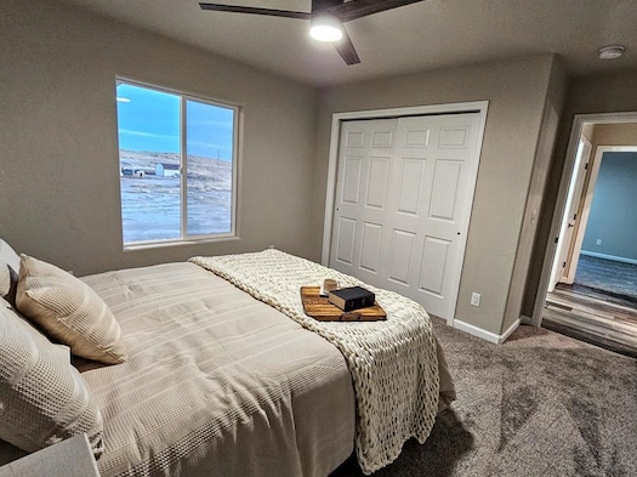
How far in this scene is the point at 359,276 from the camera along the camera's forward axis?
384cm

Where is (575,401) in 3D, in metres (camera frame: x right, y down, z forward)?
(1.69, 1.06, 1.96)

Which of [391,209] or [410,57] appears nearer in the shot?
[410,57]

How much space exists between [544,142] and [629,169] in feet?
18.3

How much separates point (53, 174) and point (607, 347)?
476cm

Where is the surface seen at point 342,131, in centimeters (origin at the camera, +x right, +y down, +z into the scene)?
(32, -132, 376)

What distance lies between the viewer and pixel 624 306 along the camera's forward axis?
361 centimetres

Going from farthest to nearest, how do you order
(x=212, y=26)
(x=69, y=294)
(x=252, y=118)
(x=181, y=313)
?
1. (x=252, y=118)
2. (x=212, y=26)
3. (x=181, y=313)
4. (x=69, y=294)

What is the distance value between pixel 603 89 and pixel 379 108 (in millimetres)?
1964

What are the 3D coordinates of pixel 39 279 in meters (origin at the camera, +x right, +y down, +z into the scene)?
(-0.98, 0.14, 1.20)

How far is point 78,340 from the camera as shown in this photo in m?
1.14

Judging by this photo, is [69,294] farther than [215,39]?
No

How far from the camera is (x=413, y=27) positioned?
2.05 m

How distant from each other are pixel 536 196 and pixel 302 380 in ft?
8.53

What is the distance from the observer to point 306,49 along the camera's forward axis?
2.62m

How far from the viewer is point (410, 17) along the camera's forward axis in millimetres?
1929

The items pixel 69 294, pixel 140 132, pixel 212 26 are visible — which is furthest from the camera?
pixel 140 132

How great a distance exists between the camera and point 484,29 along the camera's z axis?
1959mm

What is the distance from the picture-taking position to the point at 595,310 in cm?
346

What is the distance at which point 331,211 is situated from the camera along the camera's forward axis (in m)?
4.02

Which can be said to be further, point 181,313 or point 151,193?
point 151,193

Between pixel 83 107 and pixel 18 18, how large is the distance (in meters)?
0.58

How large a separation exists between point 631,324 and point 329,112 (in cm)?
410
